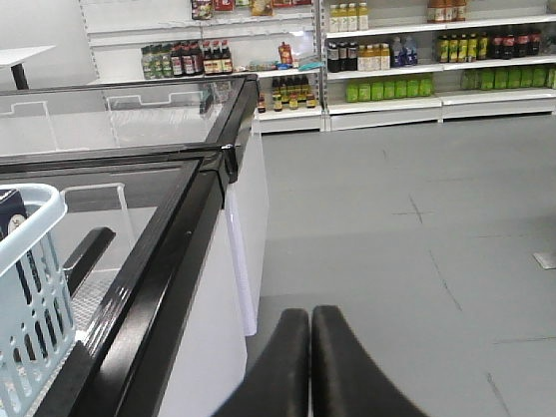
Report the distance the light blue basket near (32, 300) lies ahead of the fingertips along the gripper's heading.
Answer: about 261 mm
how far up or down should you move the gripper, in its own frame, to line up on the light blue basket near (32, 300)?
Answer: down: 144 mm
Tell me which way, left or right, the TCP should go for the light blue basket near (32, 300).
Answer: left
